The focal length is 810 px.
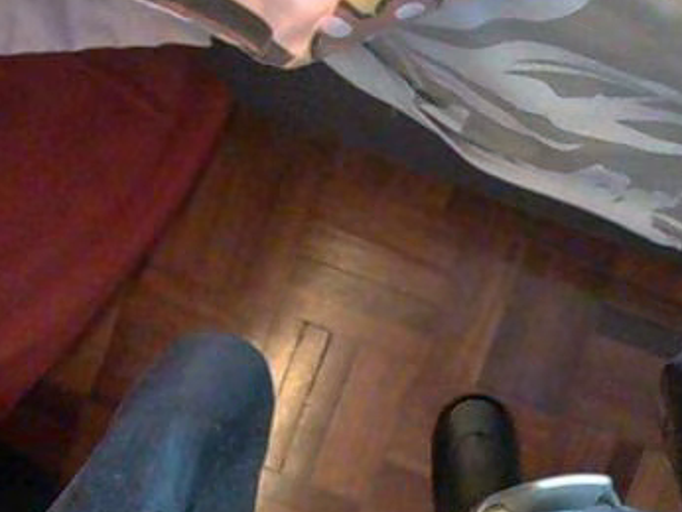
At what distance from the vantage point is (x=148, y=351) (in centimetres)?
63.9

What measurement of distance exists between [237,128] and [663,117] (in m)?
0.380

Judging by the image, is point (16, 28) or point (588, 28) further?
point (16, 28)

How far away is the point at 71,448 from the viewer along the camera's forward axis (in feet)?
2.106

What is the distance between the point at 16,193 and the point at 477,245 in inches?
12.86

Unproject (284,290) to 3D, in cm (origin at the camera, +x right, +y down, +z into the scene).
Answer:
(-4.4, 2.9, 63.1)

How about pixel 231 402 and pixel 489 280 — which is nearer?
pixel 231 402

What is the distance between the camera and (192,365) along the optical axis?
0.083 m

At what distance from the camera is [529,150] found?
384mm

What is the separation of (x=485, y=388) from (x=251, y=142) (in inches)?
10.44

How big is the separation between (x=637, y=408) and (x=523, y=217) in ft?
0.584

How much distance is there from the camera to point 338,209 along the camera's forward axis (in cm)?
62.8

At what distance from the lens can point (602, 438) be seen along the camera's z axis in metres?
0.608

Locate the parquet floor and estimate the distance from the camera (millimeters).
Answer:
[367, 351], 625 millimeters

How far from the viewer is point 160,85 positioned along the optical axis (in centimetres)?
53.5

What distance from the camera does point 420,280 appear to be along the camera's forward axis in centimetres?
62.3

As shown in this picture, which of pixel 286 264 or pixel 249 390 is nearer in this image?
pixel 249 390

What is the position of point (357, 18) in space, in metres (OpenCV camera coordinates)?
(0.005, -0.069, 0.242)
